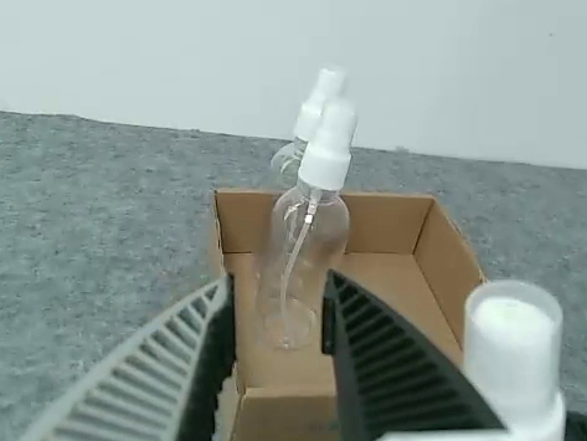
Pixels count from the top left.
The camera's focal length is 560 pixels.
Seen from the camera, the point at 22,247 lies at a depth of 12.5 in.
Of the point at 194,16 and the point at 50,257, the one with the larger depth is the point at 194,16.
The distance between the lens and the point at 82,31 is 17.8 in.
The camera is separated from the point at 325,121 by 10.7 in.
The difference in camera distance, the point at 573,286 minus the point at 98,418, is 12.3 in.
